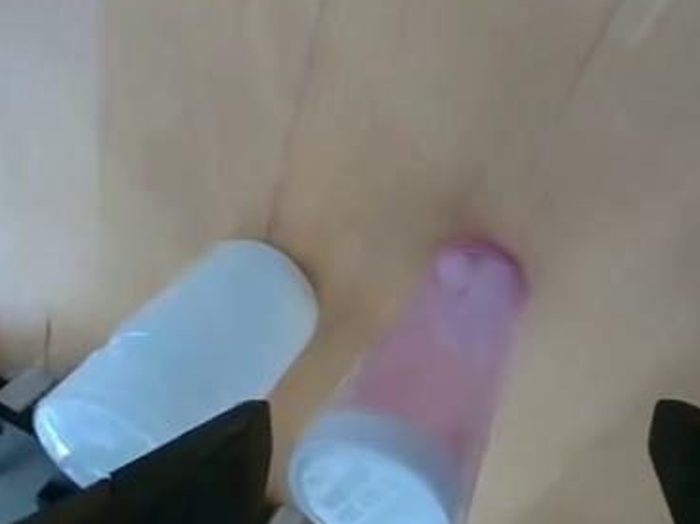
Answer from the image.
**Question:** how far do my fingers have to go to hit the pinkish bottle at (415, 427), each way
Use mm.
**Answer:** left 8 mm, up 12 mm and back 19 mm

**Question:** Tell the distance of the fingers tips to the whitish bottle at (175, 360). Use mm.
**Answer:** about 57 mm

